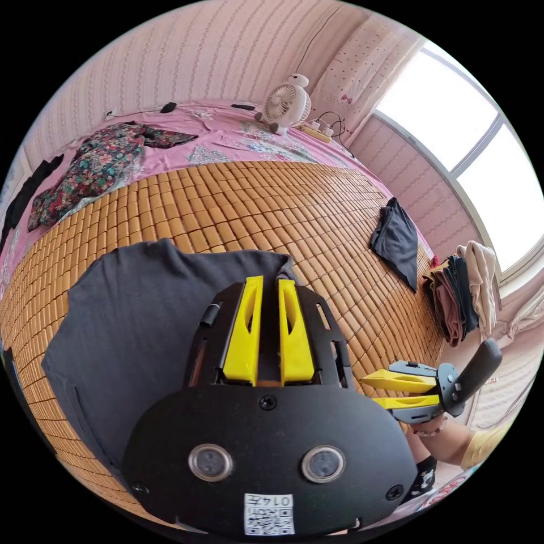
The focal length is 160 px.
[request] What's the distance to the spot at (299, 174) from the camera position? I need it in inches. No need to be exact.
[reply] Around 19 in.
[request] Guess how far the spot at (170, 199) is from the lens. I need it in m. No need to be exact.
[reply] Around 0.28 m.
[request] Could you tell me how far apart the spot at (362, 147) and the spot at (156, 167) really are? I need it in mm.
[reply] Around 1866 mm.
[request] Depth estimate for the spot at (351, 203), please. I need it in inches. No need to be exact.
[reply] Around 20 in.
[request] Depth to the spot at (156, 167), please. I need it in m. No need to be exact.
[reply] Around 0.31 m.
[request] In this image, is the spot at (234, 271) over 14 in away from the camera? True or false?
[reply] False.
